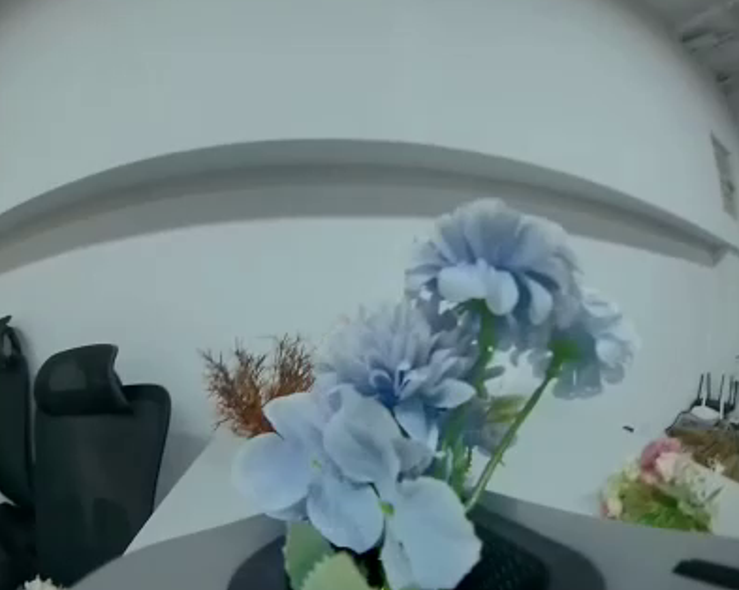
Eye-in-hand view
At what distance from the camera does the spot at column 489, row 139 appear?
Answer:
746 mm.
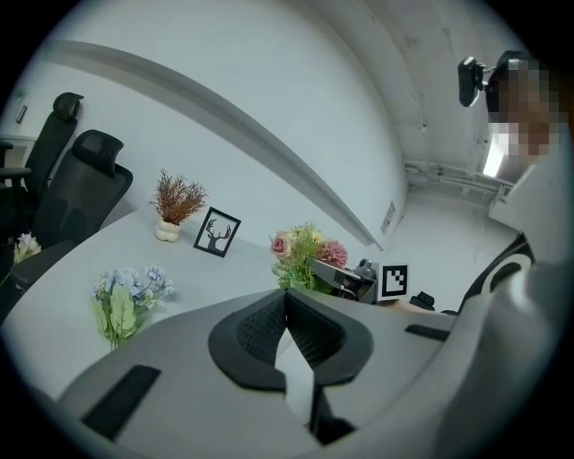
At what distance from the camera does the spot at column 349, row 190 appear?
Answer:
1225 mm.
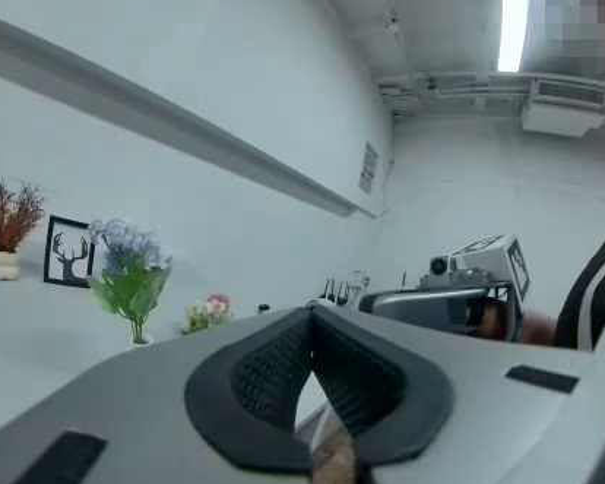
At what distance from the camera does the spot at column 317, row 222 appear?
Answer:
2032 mm.
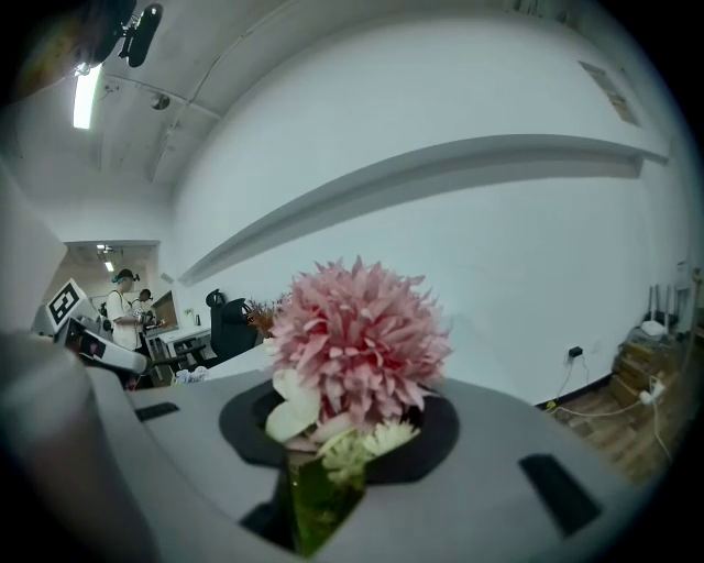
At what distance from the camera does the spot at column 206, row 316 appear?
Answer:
1744 mm.
